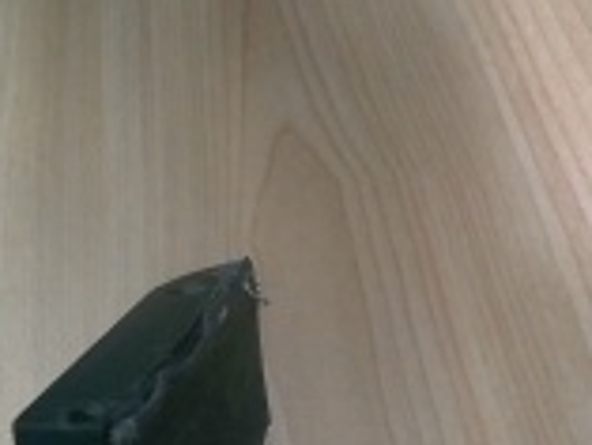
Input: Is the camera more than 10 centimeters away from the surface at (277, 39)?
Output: Yes
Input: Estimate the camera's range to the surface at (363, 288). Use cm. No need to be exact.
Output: 18 centimeters
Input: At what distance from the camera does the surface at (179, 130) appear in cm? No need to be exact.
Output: 22 centimeters
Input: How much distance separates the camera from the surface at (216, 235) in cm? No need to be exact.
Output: 20 centimeters
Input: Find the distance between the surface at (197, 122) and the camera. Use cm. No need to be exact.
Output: 22 centimeters
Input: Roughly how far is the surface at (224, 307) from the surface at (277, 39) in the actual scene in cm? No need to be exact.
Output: 15 centimeters
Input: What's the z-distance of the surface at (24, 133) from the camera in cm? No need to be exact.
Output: 24 centimeters
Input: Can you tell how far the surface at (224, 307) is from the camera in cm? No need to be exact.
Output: 9 centimeters
